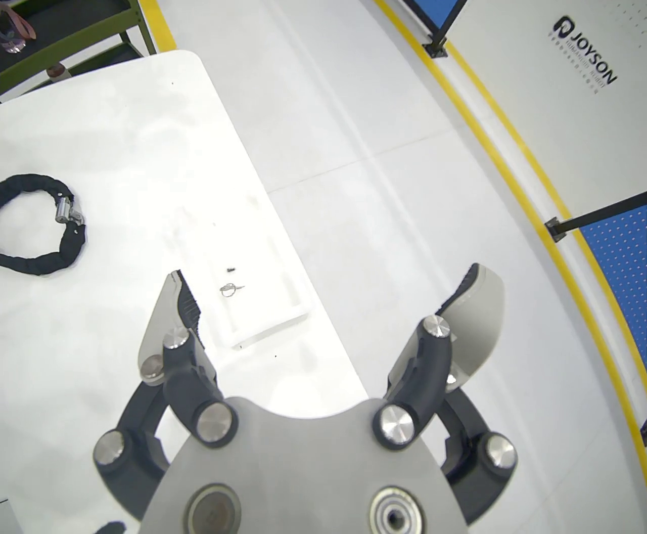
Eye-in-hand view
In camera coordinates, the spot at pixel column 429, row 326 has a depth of 8 cm.
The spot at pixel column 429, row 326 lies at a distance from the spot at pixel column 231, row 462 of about 7 cm.
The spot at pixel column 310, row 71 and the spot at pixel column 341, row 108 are 30 cm apart.
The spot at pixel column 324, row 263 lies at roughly 111 cm from the camera.
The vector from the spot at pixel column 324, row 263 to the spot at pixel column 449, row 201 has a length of 84 cm.
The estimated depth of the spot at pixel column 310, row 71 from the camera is 136 cm.
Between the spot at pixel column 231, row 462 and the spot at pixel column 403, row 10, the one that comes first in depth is the spot at pixel column 231, row 462.
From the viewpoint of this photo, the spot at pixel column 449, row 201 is 134 cm away.
